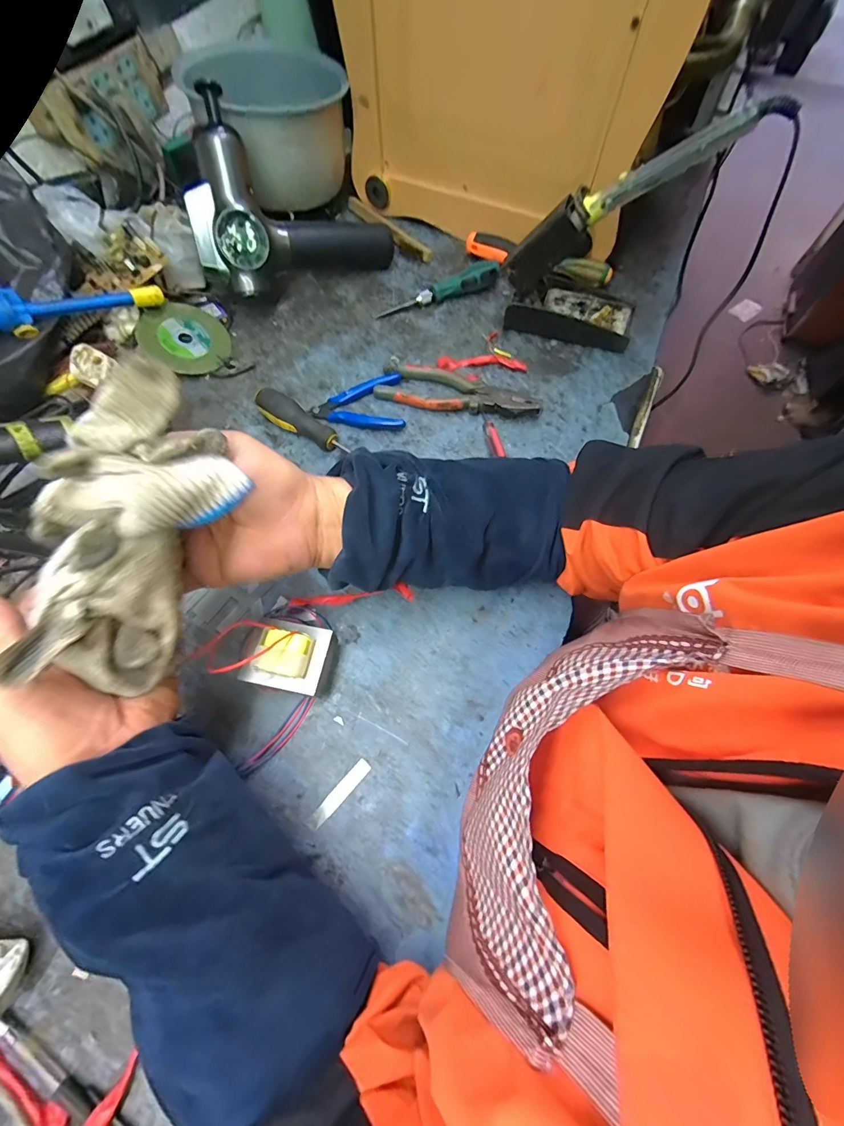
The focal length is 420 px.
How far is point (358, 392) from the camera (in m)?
0.496
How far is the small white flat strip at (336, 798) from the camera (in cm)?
35.4
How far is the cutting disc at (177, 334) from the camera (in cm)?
52.8
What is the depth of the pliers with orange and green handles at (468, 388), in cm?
50.7
